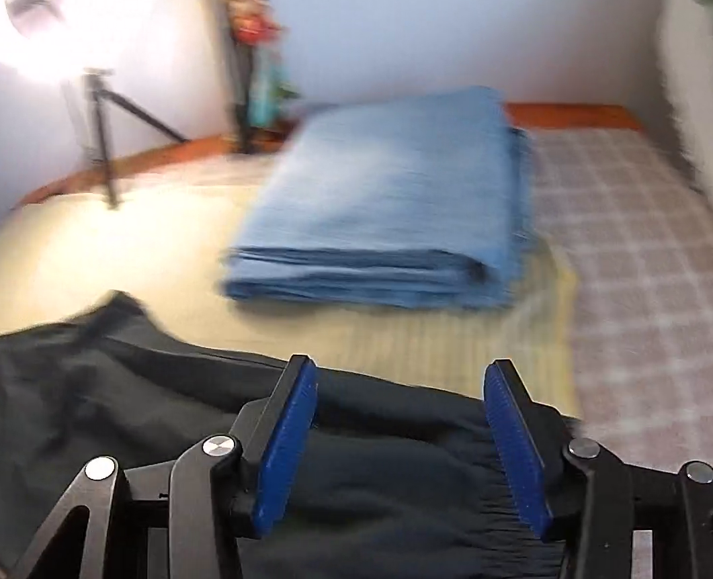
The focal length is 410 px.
Give a pixel on a pink checked sheet, and its distance along the optical axis in millimeters. <662, 275>, 276 mm
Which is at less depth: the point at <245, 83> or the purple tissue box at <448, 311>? I don't see a purple tissue box.
Tell me the distance between the camera and the point at <378, 271>. I need it in millimeters. 294 mm.
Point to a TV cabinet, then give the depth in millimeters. This image doesn't seem to have a TV cabinet in it.
Need depth of the point at <564, 83> from the camera. I need it in millimeters. 458 mm.
